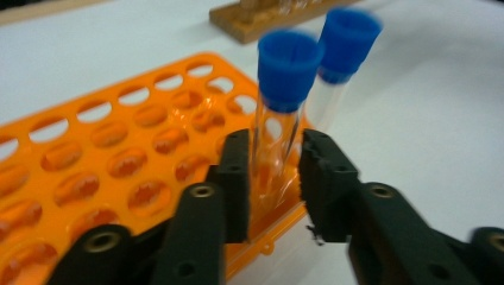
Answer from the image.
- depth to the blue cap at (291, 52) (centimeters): 6
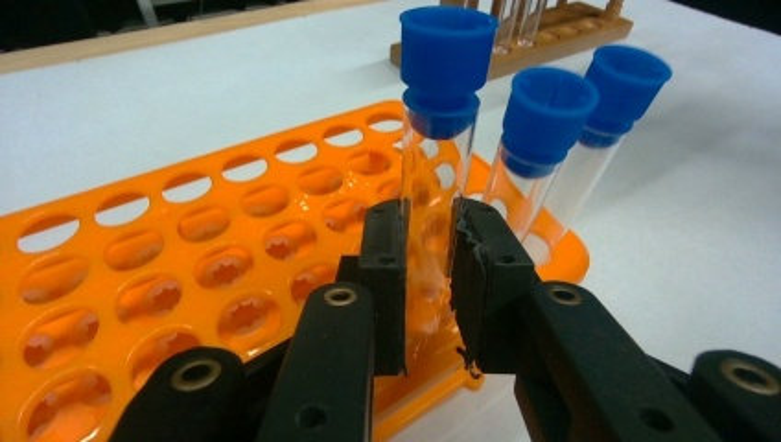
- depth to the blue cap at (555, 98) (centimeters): 8
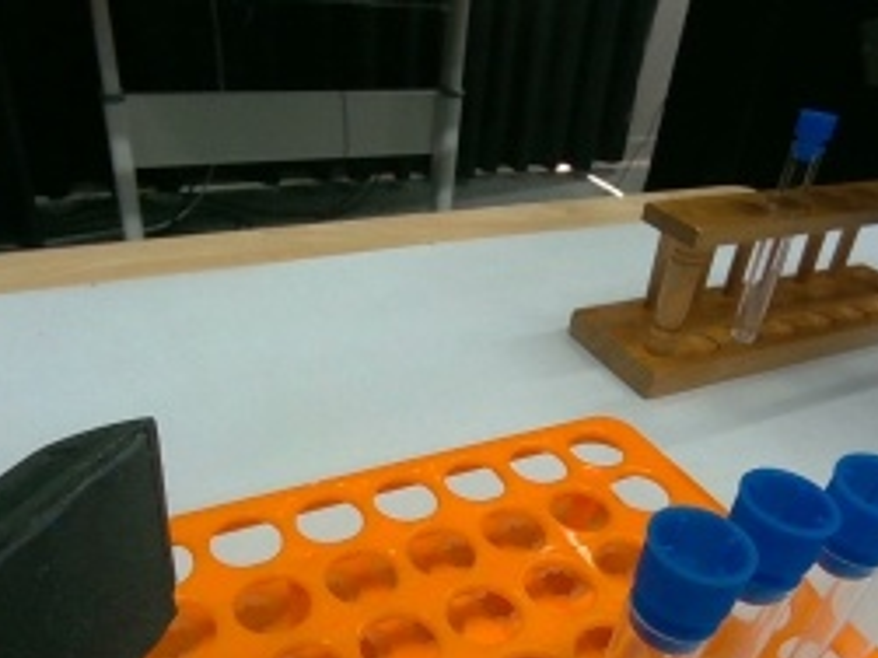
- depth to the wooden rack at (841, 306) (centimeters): 44
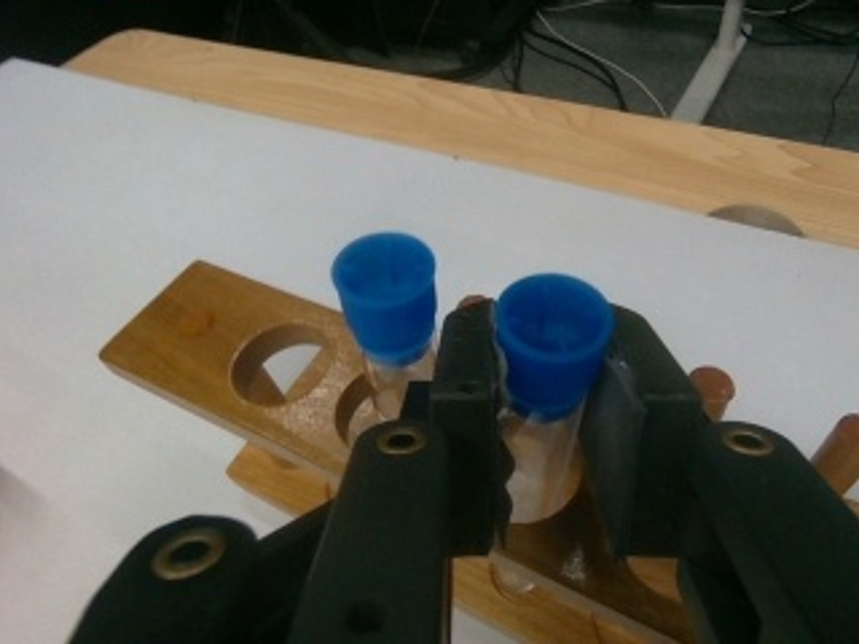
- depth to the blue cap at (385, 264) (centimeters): 9
